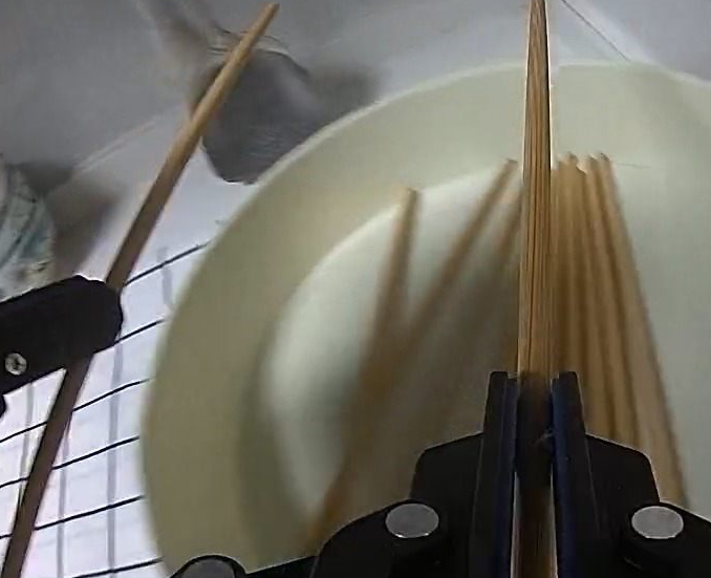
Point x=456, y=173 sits 33.6 cm from the camera.
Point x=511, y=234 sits 30.2 cm from the camera.
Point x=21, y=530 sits 15.7 cm from the camera.
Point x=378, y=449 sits 26.6 cm from the camera.
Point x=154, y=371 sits 26.9 cm from the camera.
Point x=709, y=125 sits 24.1 cm from the camera.
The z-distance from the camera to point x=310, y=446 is 28.2 cm.
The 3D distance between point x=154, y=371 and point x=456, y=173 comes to 18.4 cm.
